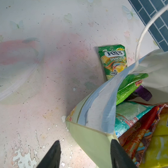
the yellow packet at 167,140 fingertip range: 0.193 m.
